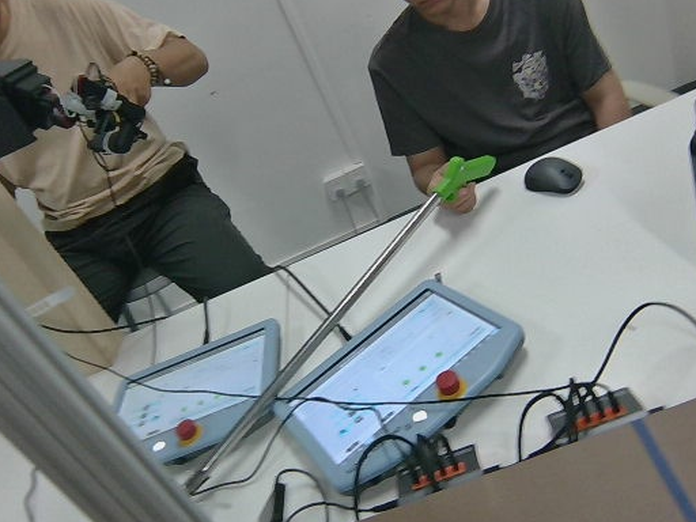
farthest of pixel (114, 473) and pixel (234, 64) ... pixel (234, 64)
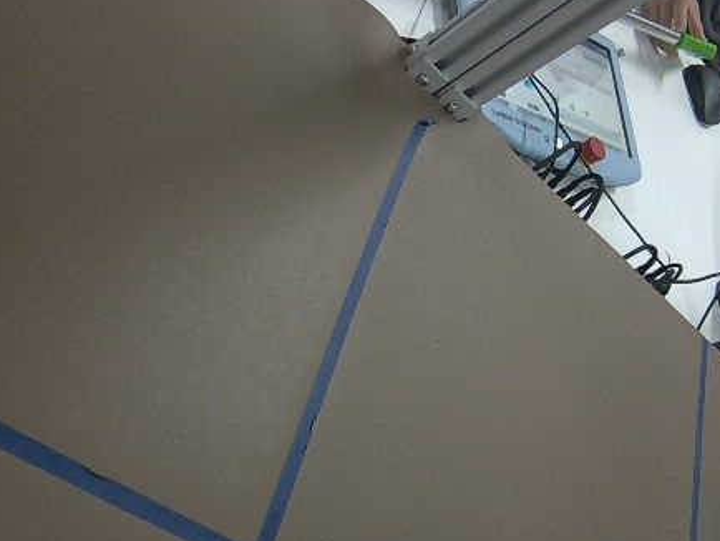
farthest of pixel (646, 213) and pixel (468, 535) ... pixel (646, 213)
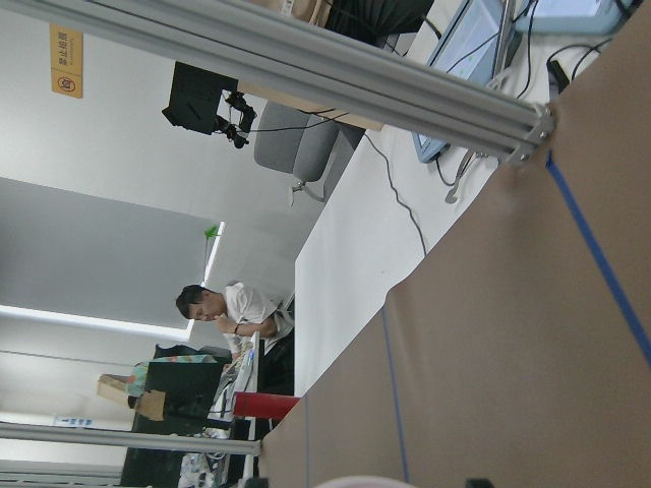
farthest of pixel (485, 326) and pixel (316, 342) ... pixel (316, 342)
